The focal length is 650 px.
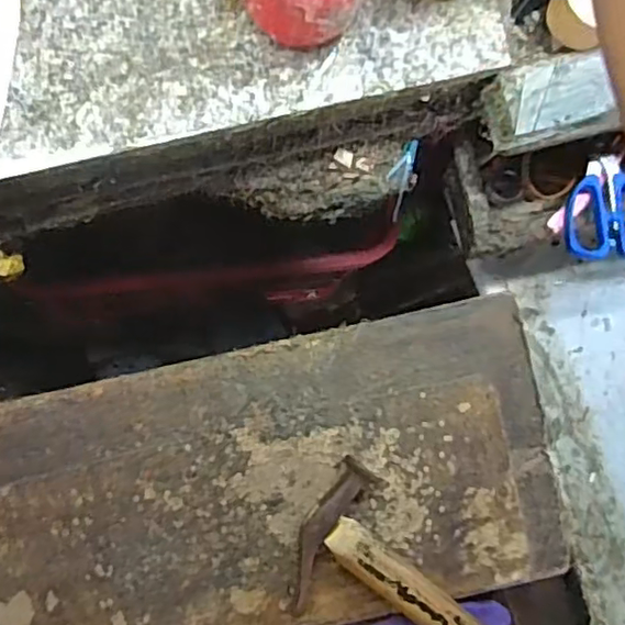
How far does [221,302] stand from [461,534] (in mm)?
551

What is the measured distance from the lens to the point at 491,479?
0.57 metres

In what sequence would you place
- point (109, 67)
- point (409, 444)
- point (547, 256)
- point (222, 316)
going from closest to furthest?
point (109, 67) < point (409, 444) < point (547, 256) < point (222, 316)

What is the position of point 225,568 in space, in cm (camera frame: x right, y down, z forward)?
(-7.2, 21.5, 52.3)

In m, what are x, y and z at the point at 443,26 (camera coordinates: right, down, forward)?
(0.099, -0.221, 0.552)

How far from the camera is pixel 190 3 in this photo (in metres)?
0.52

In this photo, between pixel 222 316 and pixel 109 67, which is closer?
pixel 109 67

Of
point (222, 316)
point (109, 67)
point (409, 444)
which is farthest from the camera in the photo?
point (222, 316)

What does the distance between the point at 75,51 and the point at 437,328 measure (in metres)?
0.36

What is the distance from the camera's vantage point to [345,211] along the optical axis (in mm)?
641

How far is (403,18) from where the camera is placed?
547 millimetres

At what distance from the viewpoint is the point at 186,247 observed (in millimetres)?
960

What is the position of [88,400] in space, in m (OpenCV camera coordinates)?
(-0.187, 0.073, 0.521)

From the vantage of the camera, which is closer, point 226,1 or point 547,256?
point 226,1

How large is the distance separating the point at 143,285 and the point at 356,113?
0.50 metres

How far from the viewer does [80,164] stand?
0.50 meters

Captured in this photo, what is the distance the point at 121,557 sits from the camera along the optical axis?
20.09 inches

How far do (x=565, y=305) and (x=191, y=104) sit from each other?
1.464ft

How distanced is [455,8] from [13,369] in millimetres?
894

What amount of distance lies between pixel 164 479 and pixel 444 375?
25.3cm

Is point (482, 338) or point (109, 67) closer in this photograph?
point (109, 67)

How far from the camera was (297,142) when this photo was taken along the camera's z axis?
0.59 metres

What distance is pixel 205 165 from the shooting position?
1.867 feet
